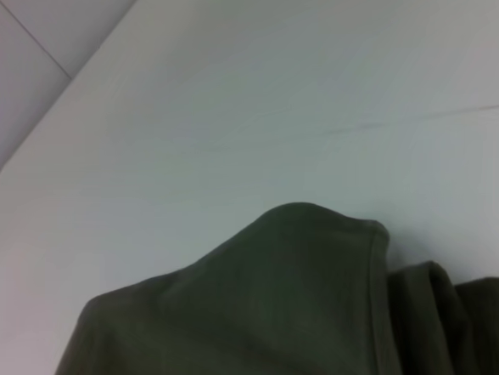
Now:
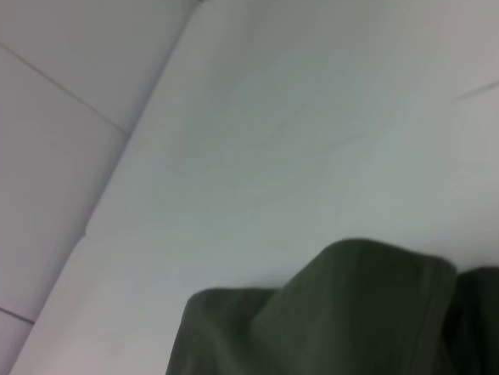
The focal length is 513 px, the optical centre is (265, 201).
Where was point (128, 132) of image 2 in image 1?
[72, 76]
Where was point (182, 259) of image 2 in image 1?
[118, 232]
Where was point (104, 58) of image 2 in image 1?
out of view
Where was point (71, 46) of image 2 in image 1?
out of view
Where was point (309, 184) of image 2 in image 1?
[299, 172]
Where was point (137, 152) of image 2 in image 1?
[79, 100]
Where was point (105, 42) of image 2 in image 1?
out of view
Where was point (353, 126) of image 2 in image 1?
[362, 116]
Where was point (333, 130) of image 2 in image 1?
[335, 117]
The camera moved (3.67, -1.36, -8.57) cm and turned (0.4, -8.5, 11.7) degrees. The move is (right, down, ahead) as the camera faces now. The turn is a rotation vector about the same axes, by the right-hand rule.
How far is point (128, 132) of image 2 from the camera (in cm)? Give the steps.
Match in image 1: (72, 76)
Lens distortion: small
Without the rotation = (72, 76) rotated by (-0.4, 8.5, -11.7) degrees = (135, 118)
Shift in y = 118 - 132 = -14 px
Pixels from centre = 118 - 201 = -83 px
Depth = (focal length * move down - pixels from centre * move ahead) / shift = (513 * (-1.36) - (-83) * (-8.57)) / (-14) = (-697.68 - 711.31) / (-14) = -1408.99 / (-14) = 100.6 cm
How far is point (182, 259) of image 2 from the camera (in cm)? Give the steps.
Match in image 1: (118, 232)
Lens distortion: small
Without the rotation = (118, 232) rotated by (-0.4, 8.5, -11.7) degrees = (206, 255)
Shift in x = 206 - 182 = 24 px
Pixels from centre = 206 - 265 = -59 px
Depth = (focal length * move right - pixels from centre * move ahead) / shift = (513 * 3.67 - (-59) * (-8.57)) / 24 = (1882.71 - 505.63) / 24 = 1377.08 / 24 = 57.4 cm
